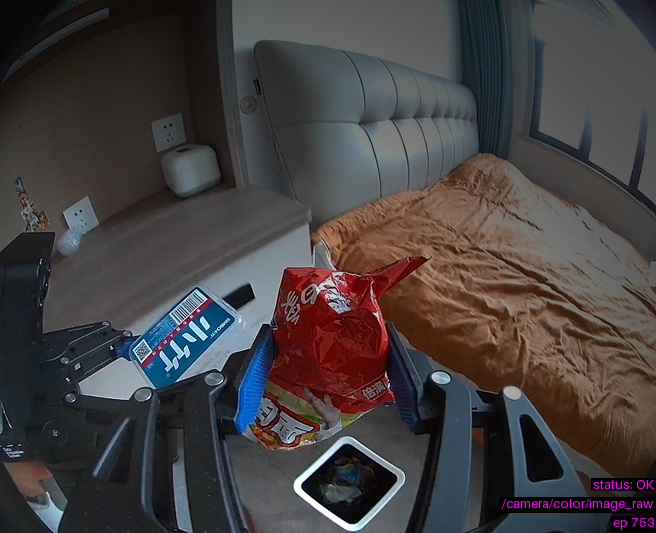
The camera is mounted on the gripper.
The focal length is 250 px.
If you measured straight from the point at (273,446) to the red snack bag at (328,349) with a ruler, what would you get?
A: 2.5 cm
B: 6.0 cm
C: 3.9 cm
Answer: B: 6.0 cm
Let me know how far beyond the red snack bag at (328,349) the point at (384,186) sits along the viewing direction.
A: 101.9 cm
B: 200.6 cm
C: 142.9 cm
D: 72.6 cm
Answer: D: 72.6 cm
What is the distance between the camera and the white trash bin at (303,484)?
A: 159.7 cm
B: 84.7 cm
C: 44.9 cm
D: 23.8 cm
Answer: C: 44.9 cm
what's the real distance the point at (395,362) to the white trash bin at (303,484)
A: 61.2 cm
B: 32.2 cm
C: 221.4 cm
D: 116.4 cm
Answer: A: 61.2 cm
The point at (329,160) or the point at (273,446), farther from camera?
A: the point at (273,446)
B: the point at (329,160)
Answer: B: the point at (329,160)
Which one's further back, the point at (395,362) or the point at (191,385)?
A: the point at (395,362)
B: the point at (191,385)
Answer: A: the point at (395,362)
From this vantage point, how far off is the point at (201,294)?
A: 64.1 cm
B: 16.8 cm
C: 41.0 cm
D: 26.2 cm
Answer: B: 16.8 cm
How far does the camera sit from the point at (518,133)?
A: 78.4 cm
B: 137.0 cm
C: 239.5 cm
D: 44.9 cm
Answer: B: 137.0 cm
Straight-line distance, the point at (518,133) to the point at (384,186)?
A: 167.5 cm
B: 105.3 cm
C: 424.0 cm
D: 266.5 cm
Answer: A: 167.5 cm
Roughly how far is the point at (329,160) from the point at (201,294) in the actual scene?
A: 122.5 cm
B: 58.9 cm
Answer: B: 58.9 cm
